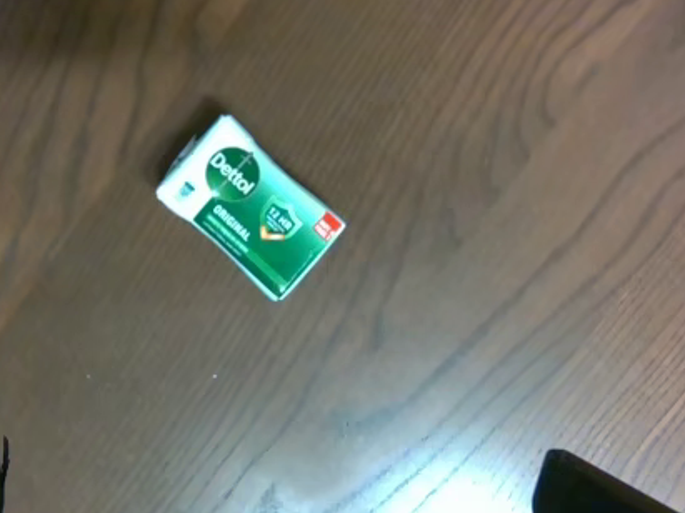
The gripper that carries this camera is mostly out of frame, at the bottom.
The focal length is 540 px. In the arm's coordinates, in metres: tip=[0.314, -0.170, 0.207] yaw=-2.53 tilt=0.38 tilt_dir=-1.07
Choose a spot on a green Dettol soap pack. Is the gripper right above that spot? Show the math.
Green Dettol soap pack: pixel (229, 189)
Where the gripper would land: (251, 334)
Error right in the picture ≈ -0.012 m
Error up in the picture ≈ 0.078 m
Picture right, in the arm's axes = (cos(yaw), sin(yaw)) = (cos(-2.53), sin(-2.53)) = (-0.819, -0.574)
Picture up, in the arm's axes = (-sin(yaw), cos(yaw)) = (0.574, -0.819)
Move = error right × picture right + error up × picture up = -0.012 × (-0.819, -0.574) + 0.078 × (0.574, -0.819) = (0.055, -0.057) m
New position = tip + move = (0.314, -0.170) + (0.055, -0.057) = (0.369, -0.227) m
Length of the move = √(0.055² + (-0.057)²) = 0.079 m
Lined up (within 0.02 m)? 0.079 ≥ 0.02, so no
